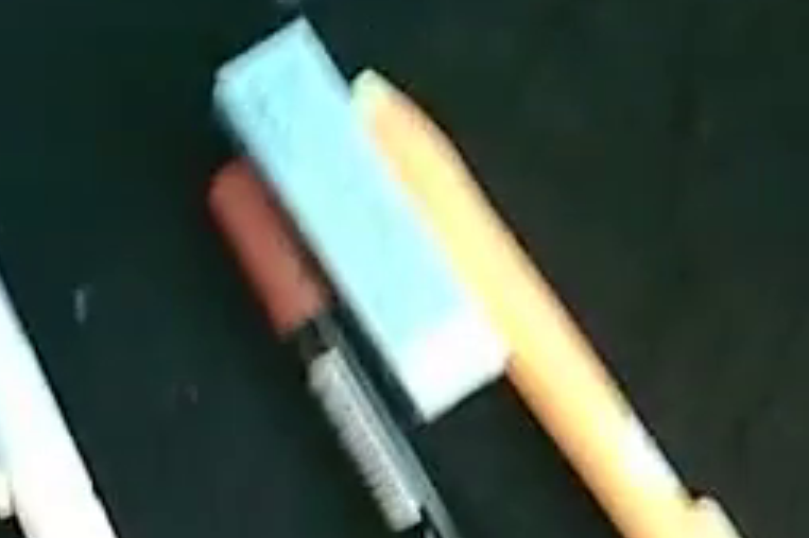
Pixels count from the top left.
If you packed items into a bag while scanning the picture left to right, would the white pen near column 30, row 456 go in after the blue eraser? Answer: no
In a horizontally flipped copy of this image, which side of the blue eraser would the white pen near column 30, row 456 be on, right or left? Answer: right
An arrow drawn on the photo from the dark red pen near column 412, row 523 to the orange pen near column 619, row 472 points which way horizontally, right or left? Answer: right
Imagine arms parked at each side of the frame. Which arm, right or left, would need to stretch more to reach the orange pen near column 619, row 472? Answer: left
